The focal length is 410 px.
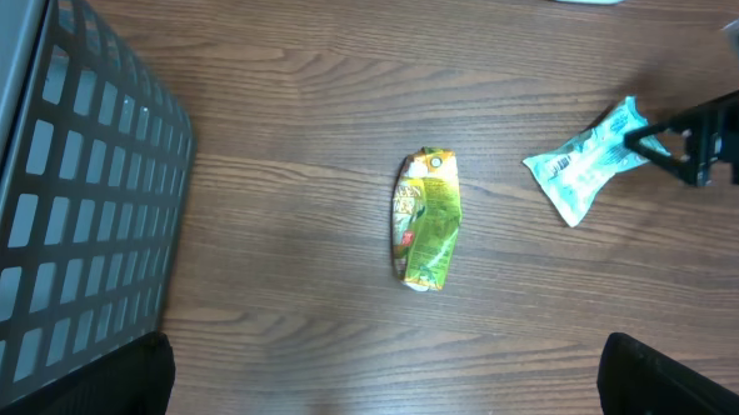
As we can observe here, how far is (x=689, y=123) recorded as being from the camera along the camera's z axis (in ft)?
1.070

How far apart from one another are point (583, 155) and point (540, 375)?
0.780ft

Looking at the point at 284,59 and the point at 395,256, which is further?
the point at 284,59

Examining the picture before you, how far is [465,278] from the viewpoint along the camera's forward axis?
0.431 metres

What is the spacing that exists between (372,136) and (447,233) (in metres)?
0.137

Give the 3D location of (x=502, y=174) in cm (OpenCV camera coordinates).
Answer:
(14.4, -3.6, 43.8)

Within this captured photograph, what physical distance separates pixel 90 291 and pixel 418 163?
274 mm

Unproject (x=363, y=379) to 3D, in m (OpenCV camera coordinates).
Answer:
(-0.006, 0.181, 0.426)

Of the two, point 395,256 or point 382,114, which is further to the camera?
point 382,114

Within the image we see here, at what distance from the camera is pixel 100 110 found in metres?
0.243

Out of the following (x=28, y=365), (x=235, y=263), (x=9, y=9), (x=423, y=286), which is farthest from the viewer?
(x=235, y=263)

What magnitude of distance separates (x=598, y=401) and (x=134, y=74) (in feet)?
1.025

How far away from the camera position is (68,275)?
0.241 metres

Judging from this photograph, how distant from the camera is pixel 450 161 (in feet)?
1.227

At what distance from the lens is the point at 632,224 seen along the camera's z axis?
1.425 ft

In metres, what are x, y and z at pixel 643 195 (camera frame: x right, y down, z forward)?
(0.301, -0.013, 0.436)

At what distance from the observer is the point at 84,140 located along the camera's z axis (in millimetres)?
232

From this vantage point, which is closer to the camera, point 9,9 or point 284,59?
point 9,9

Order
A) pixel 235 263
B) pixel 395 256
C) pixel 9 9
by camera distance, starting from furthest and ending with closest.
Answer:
pixel 235 263 → pixel 395 256 → pixel 9 9

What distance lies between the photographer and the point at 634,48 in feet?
1.463

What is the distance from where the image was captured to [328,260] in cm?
43.2

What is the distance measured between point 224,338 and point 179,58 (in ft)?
1.001

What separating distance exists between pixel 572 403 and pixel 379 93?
39.3 centimetres
